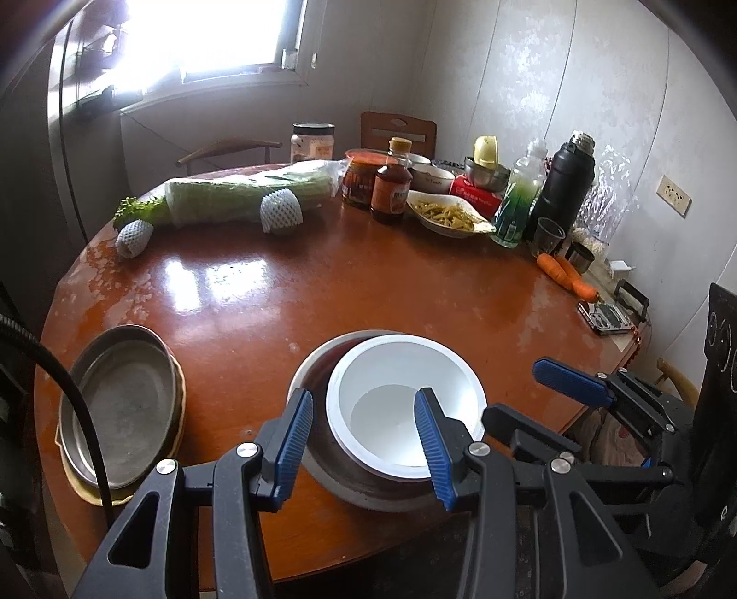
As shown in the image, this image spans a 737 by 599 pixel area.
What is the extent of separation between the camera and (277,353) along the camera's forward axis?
10.38 inches

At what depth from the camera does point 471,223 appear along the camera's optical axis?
51.7 cm

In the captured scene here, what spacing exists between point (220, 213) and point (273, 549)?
445 mm

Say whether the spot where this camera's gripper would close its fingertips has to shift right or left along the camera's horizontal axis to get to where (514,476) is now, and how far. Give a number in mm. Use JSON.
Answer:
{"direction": "right", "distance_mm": 45}

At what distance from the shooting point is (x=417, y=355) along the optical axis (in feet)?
0.716

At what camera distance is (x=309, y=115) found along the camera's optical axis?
3.652 feet

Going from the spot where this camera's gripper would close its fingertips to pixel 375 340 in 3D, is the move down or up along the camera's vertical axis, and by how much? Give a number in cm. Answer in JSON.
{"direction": "up", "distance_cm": 2.1}

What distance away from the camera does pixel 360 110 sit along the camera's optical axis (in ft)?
3.913

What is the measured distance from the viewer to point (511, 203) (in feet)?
1.479

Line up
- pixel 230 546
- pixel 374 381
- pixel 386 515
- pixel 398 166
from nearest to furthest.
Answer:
1. pixel 230 546
2. pixel 386 515
3. pixel 374 381
4. pixel 398 166

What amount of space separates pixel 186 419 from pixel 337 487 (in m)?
0.147

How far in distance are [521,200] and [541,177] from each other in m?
0.064

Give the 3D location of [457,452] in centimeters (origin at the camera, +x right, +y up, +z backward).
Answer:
(2.9, -4.1, -7.8)

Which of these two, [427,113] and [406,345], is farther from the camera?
[427,113]

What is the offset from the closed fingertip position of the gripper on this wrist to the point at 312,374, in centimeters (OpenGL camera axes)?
(-3.9, -0.5, -7.5)

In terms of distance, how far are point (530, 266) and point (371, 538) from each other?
520 millimetres

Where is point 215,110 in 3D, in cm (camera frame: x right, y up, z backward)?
(-68.7, 96.8, -88.8)

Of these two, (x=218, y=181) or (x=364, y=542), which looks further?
(x=218, y=181)

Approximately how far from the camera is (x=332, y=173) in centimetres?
42.7

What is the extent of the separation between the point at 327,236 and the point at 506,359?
0.310m

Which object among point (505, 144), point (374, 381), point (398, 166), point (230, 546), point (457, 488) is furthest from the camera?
point (505, 144)

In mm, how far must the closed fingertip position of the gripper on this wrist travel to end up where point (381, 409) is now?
98

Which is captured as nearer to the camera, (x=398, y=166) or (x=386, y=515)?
(x=386, y=515)

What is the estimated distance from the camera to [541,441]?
0.326ft

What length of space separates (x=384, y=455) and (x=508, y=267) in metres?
0.405

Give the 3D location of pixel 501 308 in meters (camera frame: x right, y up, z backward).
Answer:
(0.193, 0.019, -0.368)

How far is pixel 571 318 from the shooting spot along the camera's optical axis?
1.267 feet
